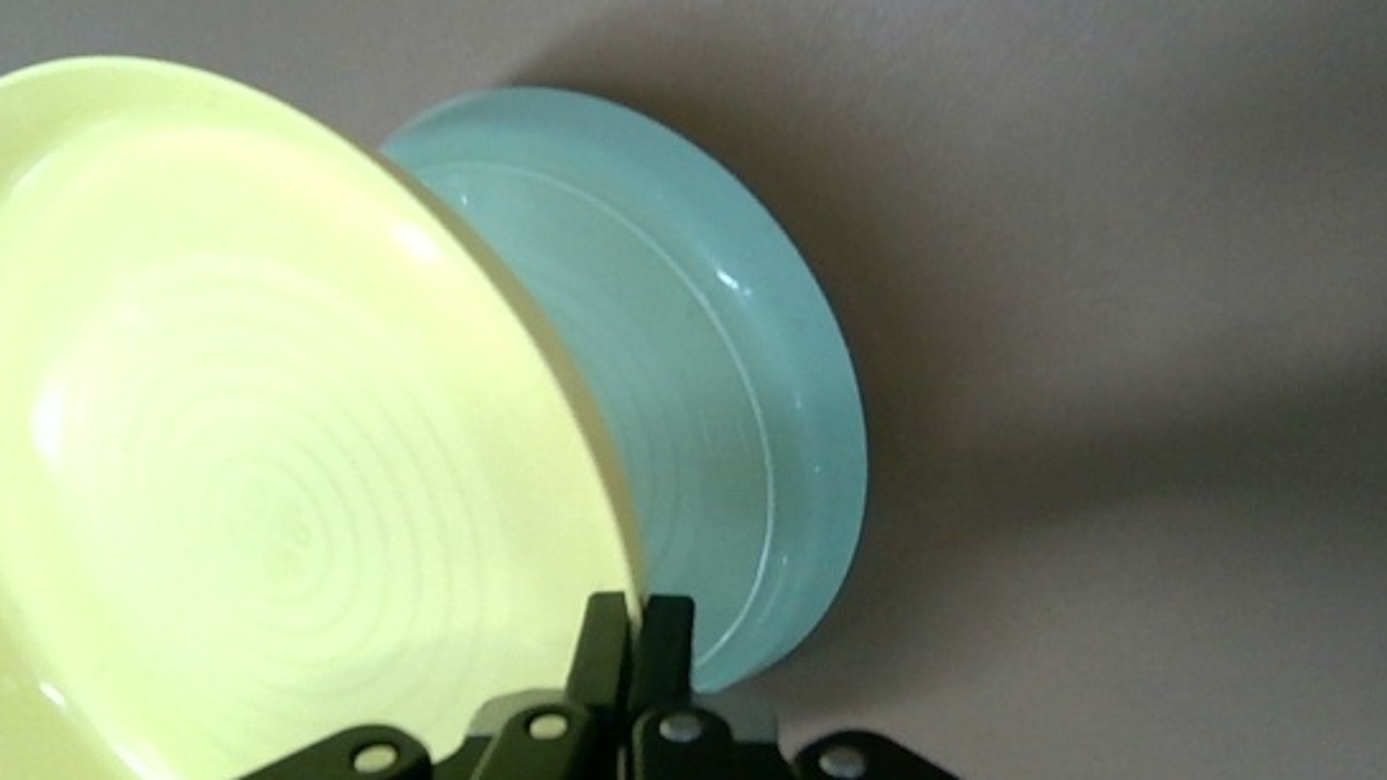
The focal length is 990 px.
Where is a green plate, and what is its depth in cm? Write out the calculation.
Pixel: (710, 424)
Edges: (525, 86), (828, 606)
Size in pixels = sqrt((828 - 525)^2 + (606 - 86)^2) = 602 px
Actual size: about 15.1 cm
Depth = focal length * actual size / size in pixels = 990 * 15.1 / 602 = 24.8 cm
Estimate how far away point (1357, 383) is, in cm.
18.8
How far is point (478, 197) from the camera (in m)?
0.243
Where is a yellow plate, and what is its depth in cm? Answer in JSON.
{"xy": [248, 449], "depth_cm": 18.4}
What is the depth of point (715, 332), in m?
0.233
